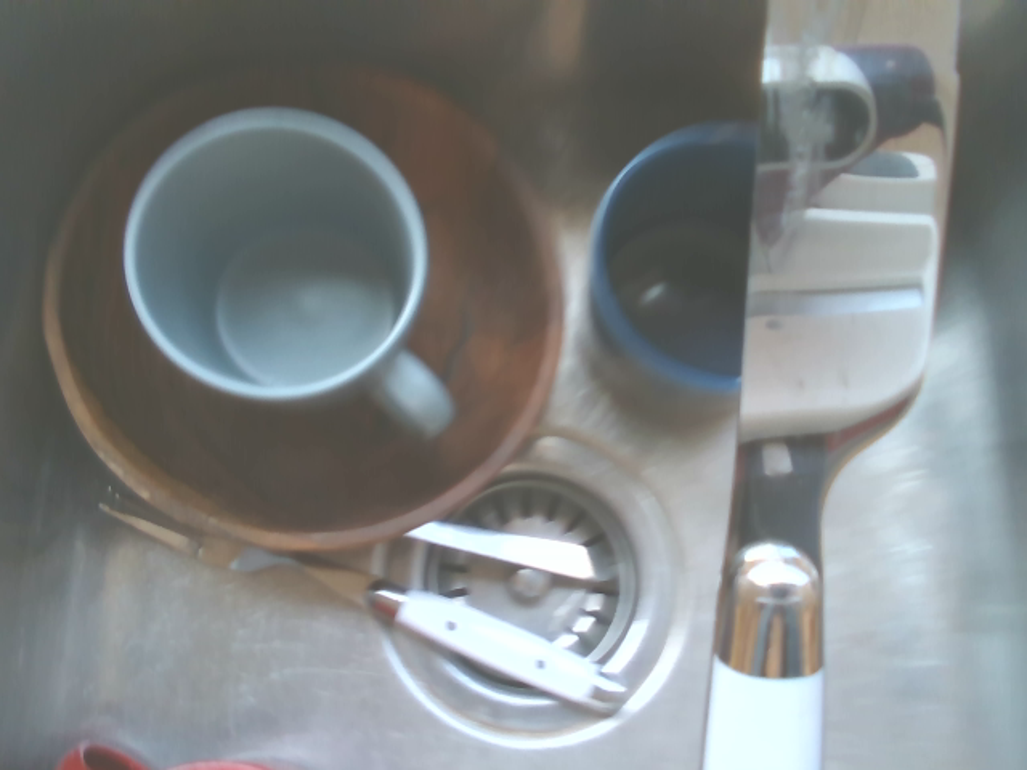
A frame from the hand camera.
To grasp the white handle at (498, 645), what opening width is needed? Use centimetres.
1.7cm
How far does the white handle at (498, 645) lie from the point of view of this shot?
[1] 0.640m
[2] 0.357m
2
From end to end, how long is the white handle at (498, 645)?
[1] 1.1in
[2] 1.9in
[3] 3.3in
3
